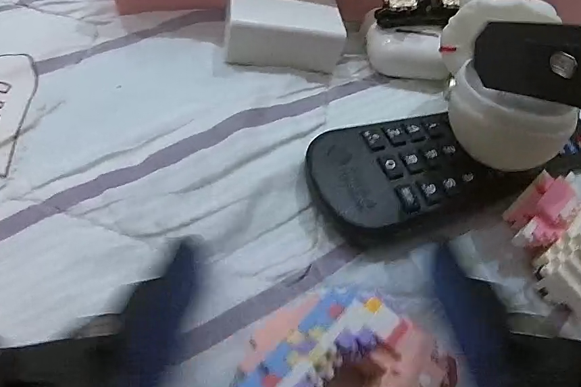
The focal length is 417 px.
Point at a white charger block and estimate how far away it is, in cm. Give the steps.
Pixel: (286, 33)
Edge pixels: (225, 21), (346, 33)
Apparent size = √((346 - 225)² + (33 - 21)²) = 122 px
True size ≈ 5.0 cm
Depth = focal length × true size / apparent size = 417 × 5.0 / 122 = 17.1 cm
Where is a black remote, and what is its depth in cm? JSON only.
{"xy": [388, 178], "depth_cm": 13.5}
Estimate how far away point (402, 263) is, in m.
0.126
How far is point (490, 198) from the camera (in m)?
0.144
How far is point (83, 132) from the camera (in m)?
0.134
